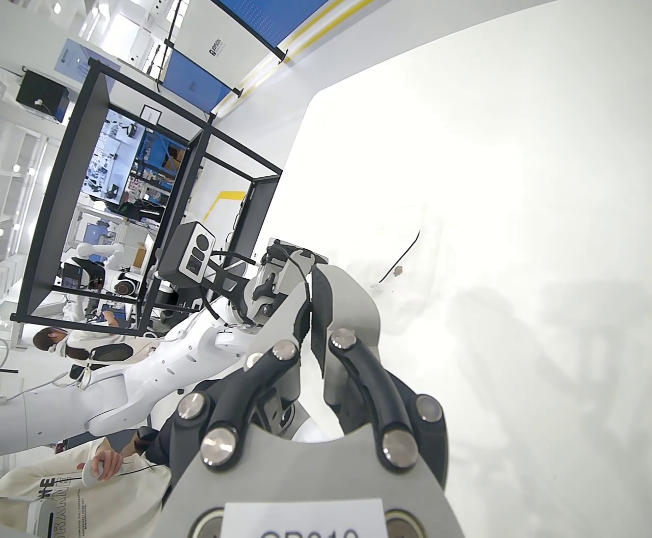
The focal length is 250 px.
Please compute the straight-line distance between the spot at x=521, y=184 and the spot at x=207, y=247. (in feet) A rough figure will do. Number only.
1
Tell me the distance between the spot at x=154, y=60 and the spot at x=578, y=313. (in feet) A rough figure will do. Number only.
18
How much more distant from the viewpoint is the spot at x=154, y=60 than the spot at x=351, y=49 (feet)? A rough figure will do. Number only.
6
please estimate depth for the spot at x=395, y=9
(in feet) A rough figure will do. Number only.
5
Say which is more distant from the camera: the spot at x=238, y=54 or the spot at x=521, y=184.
spot at x=238, y=54
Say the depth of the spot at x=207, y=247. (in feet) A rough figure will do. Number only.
1
